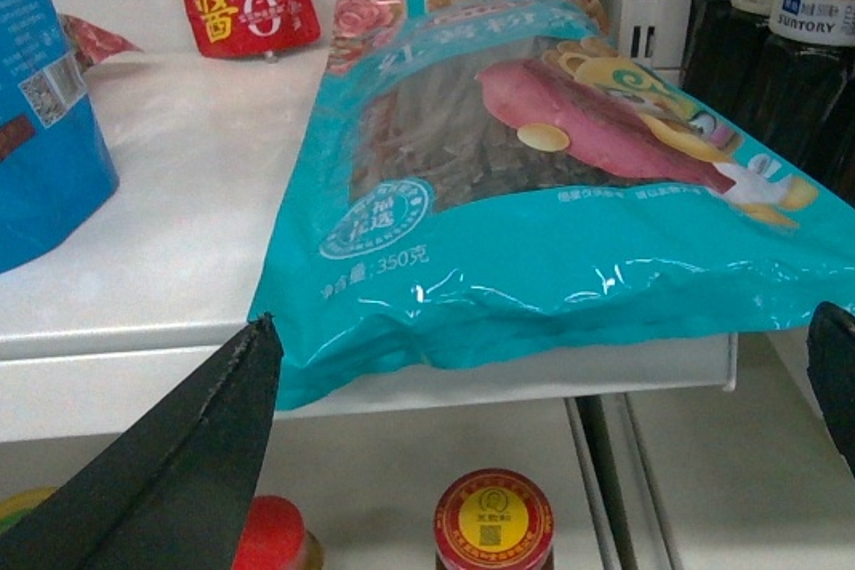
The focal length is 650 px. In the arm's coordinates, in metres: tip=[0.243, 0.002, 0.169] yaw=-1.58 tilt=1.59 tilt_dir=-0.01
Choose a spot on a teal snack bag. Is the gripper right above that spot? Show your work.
Teal snack bag: pixel (548, 186)
Going straight down, the gripper lands: below the picture
Offset right in the picture ≈ 0.015 m
Offset up in the picture ≈ 0.121 m
Picture right, in the arm's axes = (cos(yaw), sin(yaw)) = (cos(-1.58), sin(-1.58)) = (-0.009, -1.000)
Picture up, in the arm's axes = (-sin(yaw), cos(yaw)) = (1.000, -0.009)
Move = offset right * picture right + offset up * picture up = 0.015 * (-0.009, -1.000) + 0.121 * (1.000, -0.009) = (0.121, -0.016) m
Target = tip + move = (0.243, 0.002) + (0.121, -0.016) = (0.364, -0.014) m
Length of the move = sqrt(0.121^2 + (-0.016)^2) = 0.122 m
Lined up (within 0.02 m)? 0.122 >= 0.02, so no
